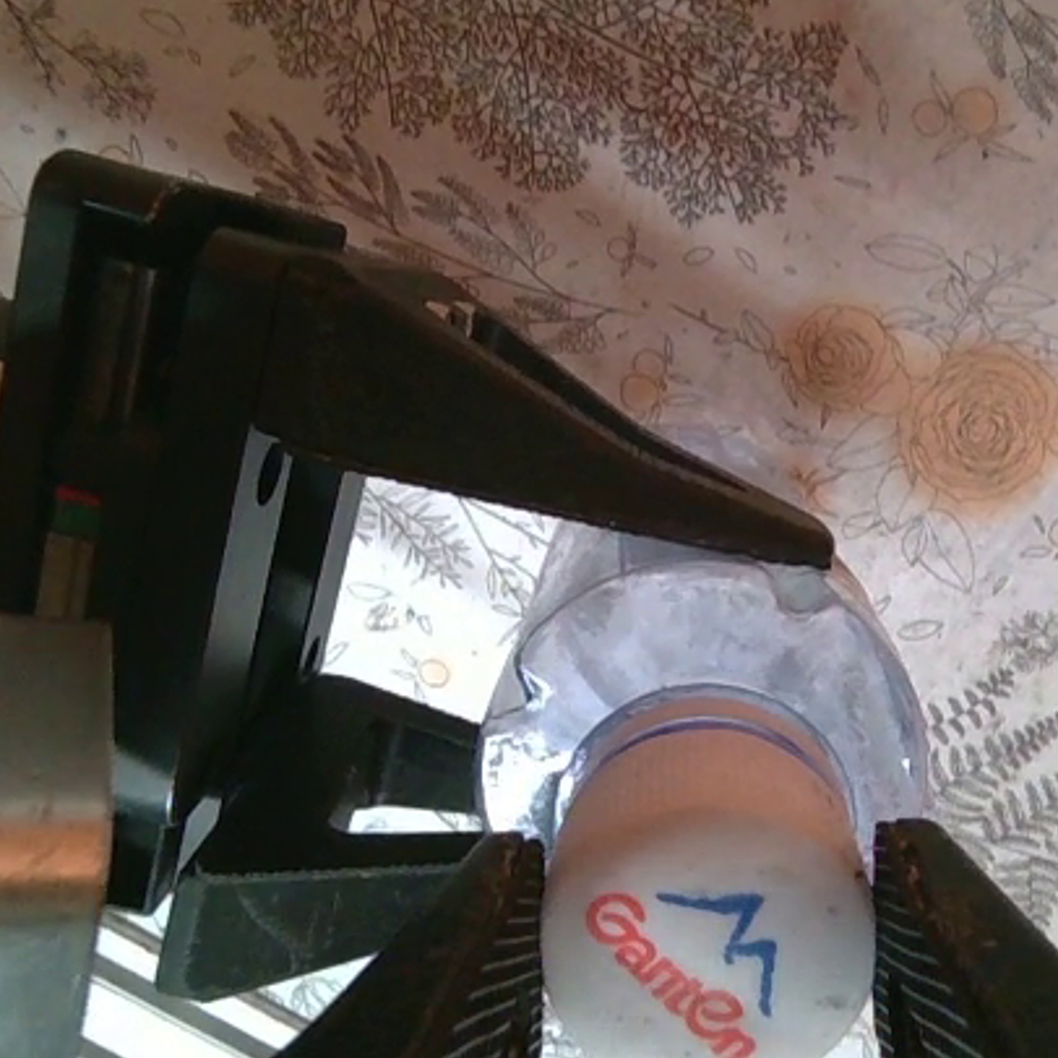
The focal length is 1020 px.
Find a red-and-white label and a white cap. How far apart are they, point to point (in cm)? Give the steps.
Red-and-white label: pixel (712, 1015), depth ≈ 9.1 cm
White cap: pixel (707, 915), depth ≈ 8.8 cm
Difference in the image plane ≈ 1.0 cm
Depth difference = 9.1 − 8.8 = 0.3 cm
Total distance = √(difference in the image plane² + depth difference²) = √(1.0² + 0.3²) = 1.0 cm
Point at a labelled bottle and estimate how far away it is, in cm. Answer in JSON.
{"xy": [707, 720], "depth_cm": 10.0}
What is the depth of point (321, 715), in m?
0.16
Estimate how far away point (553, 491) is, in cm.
11.9
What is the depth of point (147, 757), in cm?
11.7
